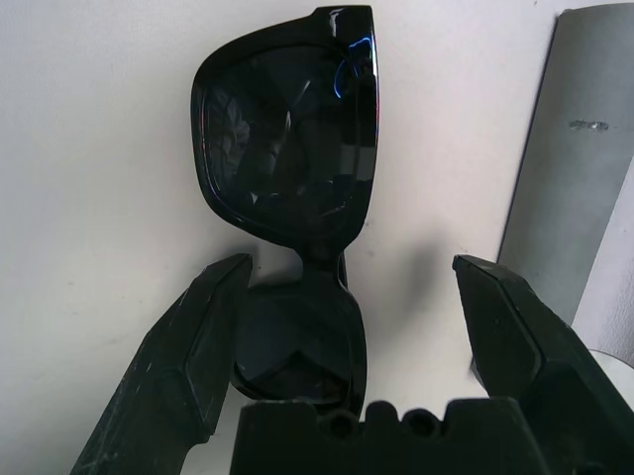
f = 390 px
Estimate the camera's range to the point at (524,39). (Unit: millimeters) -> 126
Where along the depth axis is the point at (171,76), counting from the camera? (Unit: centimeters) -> 10.6
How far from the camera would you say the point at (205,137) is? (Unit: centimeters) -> 11.2
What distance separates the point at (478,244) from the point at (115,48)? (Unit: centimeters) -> 14.0
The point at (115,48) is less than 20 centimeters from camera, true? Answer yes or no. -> Yes
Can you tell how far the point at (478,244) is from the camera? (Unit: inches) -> 6.1
